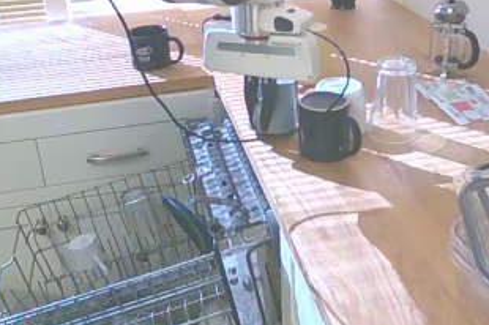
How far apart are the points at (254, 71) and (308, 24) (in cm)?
12.0
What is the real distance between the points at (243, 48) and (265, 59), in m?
0.043
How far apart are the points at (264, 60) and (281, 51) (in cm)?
3.5
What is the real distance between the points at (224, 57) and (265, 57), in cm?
7.7
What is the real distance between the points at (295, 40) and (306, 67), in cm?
4.6
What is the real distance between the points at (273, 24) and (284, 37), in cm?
2.6
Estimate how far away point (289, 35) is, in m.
0.952
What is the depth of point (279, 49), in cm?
98.0
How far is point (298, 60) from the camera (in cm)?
96.7
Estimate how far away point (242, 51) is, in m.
1.012
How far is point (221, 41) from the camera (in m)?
1.029
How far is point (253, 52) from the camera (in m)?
1.003
